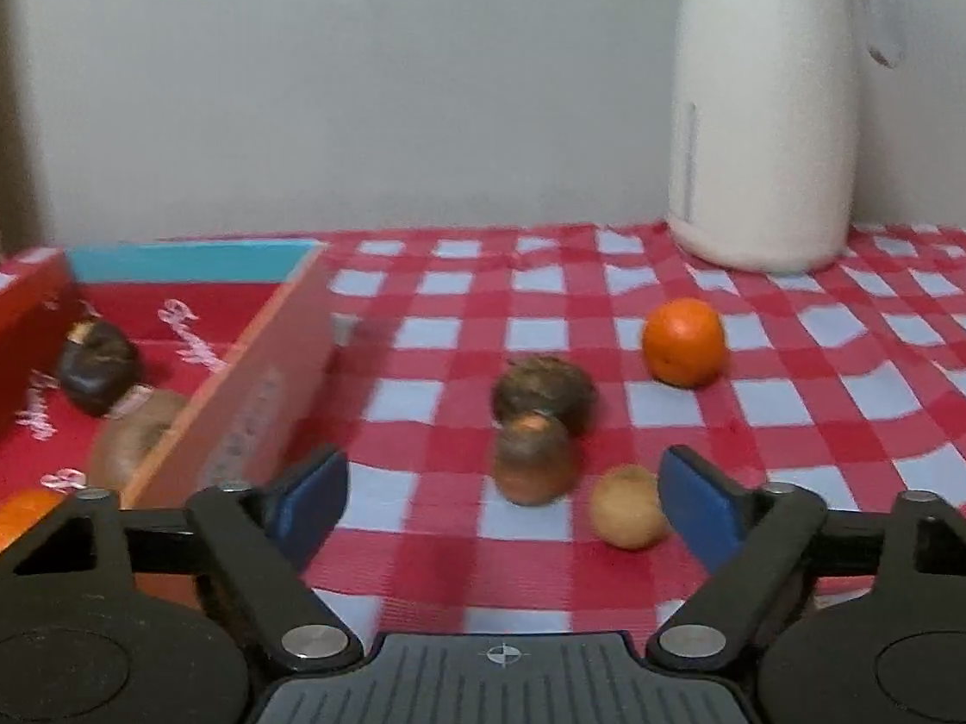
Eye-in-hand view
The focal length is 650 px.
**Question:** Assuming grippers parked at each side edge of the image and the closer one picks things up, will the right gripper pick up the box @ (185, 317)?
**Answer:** No

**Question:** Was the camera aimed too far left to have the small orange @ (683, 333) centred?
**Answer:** Yes

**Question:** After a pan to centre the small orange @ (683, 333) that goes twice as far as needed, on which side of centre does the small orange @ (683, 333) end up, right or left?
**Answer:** Left

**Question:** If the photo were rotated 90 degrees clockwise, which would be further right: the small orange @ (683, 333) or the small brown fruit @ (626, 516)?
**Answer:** The small orange

